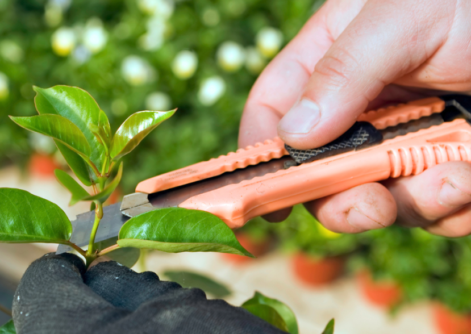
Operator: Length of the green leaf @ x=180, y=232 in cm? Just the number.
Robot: 4.8
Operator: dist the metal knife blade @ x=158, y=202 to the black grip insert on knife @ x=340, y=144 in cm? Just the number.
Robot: 9.1
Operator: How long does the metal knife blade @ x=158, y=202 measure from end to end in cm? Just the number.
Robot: 10.5
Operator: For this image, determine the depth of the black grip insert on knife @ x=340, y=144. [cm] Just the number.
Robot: 27.3
